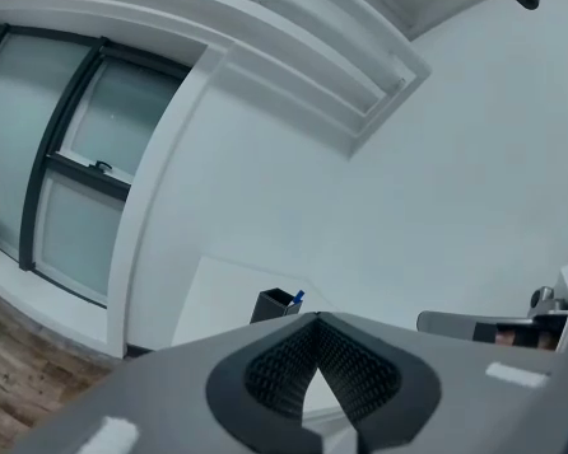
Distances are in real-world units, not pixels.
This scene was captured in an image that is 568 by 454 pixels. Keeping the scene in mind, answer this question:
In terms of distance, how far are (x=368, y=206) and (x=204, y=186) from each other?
0.835 metres

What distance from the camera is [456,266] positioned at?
0.434 metres

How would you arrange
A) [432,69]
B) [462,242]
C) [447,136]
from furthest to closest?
[432,69]
[447,136]
[462,242]

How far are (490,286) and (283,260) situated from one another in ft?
3.188

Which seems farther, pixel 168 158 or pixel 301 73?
pixel 301 73

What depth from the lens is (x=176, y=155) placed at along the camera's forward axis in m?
0.906

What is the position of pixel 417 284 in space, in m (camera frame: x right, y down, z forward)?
(0.445, 0.202, 0.540)

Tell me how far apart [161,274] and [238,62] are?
4.025 feet

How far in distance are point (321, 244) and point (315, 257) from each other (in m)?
0.091

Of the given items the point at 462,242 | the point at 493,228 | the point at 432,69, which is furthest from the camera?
the point at 432,69

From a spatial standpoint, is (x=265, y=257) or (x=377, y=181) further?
(x=265, y=257)

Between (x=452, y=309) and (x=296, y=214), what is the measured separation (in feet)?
2.901

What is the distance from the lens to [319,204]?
114.7 centimetres

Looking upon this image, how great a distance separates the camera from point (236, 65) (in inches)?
35.89

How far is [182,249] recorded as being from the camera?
0.963m

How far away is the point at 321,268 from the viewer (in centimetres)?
108.4

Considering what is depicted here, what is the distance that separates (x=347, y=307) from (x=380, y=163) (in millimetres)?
748

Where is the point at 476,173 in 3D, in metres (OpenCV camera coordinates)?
(0.624, -0.180, 0.425)

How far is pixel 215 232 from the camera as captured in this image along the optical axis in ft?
3.289

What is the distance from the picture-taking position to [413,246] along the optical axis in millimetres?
598

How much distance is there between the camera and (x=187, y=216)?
95.6cm

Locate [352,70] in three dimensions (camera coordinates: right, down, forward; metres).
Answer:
(0.388, -0.996, 0.952)

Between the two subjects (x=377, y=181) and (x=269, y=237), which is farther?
(x=269, y=237)
